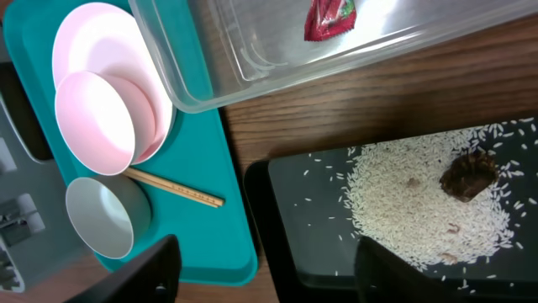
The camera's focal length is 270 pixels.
1. If the gripper swept sideways toward the red wrapper, which of its sides, left or right, would the gripper reach first, as seen from the camera?
left
2. To get rid of the part of the round plate at 99,45 with a single half-width crop, which side should I cut away, right or left?
left
3. If every pixel's y were replaced by height minus y, which side would the round plate at 99,45 land on, left or right?
left
